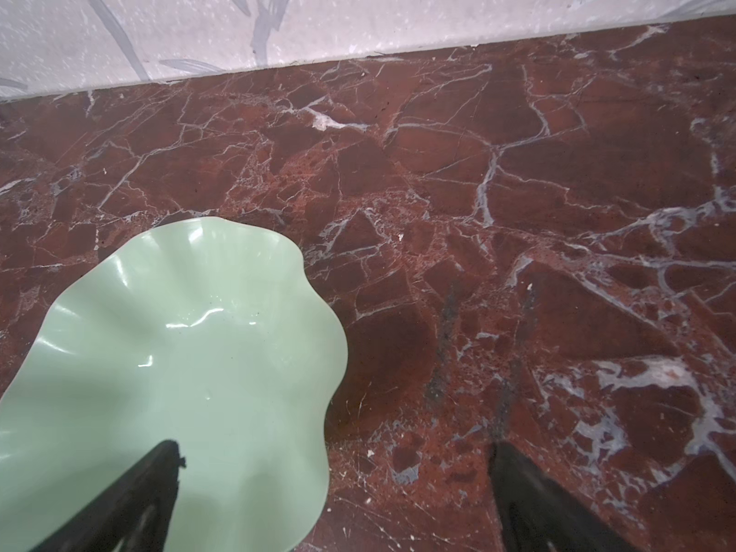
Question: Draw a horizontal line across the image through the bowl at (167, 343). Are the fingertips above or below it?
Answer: Below

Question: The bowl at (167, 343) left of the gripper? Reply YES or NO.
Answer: YES

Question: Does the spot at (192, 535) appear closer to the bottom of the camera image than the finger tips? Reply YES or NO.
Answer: YES

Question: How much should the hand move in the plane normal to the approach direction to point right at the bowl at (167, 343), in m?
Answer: Left 0.132 meters and down 0.075 meters

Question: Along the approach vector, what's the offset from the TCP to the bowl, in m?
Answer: Approximately 0.148 meters

